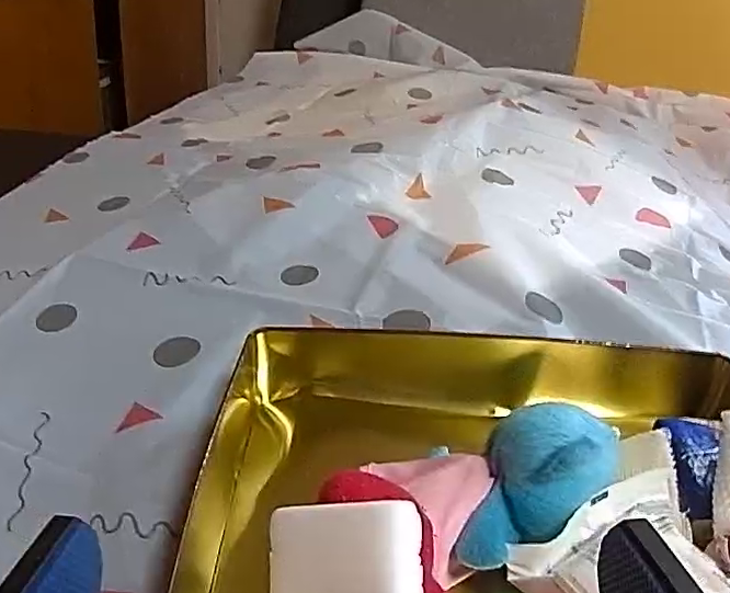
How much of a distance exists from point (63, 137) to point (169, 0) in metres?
0.724

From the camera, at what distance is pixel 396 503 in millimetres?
208

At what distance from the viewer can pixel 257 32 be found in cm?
147.9

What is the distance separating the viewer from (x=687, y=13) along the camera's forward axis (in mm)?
883

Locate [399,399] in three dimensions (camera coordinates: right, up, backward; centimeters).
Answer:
(2.0, -5.8, -37.6)

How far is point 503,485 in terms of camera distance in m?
0.264

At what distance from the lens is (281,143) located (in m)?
0.690

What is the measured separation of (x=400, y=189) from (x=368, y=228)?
7.0 centimetres

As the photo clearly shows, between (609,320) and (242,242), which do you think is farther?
(242,242)

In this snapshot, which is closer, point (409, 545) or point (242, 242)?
point (409, 545)

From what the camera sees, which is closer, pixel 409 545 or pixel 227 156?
pixel 409 545

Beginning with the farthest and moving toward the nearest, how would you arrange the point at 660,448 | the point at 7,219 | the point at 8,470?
1. the point at 7,219
2. the point at 8,470
3. the point at 660,448

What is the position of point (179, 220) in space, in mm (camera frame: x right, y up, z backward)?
(-154, 64, -544)

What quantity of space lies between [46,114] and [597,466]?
115.1 cm

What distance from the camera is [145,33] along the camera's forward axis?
4.173 ft

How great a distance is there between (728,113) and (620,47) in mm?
193

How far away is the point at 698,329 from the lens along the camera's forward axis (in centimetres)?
45.6

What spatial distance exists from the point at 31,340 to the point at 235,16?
1.265 metres

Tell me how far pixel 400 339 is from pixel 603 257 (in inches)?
9.90

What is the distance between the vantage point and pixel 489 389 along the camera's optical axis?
37.0 cm

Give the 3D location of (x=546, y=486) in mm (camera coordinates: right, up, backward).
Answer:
(72, -74, -251)

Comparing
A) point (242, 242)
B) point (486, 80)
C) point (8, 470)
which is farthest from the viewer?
point (486, 80)

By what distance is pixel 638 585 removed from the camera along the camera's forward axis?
0.315 ft
